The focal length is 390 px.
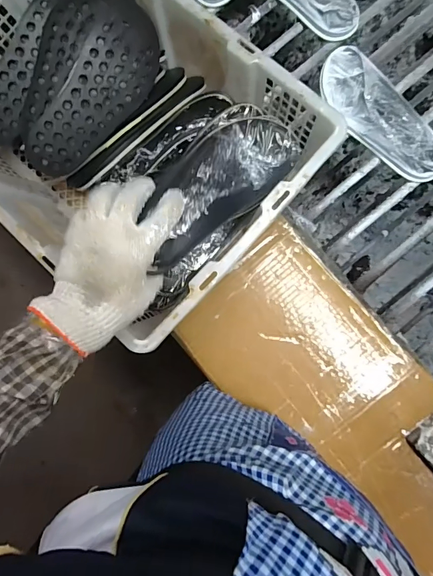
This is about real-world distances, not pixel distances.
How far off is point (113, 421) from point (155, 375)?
8.15 inches

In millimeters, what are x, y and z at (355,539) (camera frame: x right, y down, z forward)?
(104, 188, 321)

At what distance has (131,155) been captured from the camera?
56.1 centimetres

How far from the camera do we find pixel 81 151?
0.53m

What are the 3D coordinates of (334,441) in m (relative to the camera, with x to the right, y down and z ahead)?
(0.163, 0.211, 0.581)

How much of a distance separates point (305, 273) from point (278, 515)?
0.36 metres

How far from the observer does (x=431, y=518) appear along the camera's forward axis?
22.32 inches

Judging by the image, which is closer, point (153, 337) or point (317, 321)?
point (153, 337)

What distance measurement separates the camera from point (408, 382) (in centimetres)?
57.8

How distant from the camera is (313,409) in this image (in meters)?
0.58

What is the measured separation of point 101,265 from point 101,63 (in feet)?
1.04

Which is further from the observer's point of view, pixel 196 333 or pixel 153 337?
pixel 196 333

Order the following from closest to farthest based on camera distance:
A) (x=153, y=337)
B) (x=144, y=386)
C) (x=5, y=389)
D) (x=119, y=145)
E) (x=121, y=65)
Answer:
(x=5, y=389) < (x=153, y=337) < (x=121, y=65) < (x=119, y=145) < (x=144, y=386)

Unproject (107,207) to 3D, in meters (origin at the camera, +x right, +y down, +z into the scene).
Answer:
(-0.105, -0.078, 0.369)

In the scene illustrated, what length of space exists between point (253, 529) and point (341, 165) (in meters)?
0.93

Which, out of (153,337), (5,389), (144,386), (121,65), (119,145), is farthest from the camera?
(144,386)

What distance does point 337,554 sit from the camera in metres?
0.30

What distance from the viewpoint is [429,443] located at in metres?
0.55

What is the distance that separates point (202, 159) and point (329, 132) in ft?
0.48

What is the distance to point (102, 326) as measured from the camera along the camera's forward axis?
35.3 centimetres

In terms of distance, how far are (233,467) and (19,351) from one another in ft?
0.68

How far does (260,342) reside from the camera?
0.60m

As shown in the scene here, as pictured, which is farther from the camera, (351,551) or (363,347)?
(363,347)
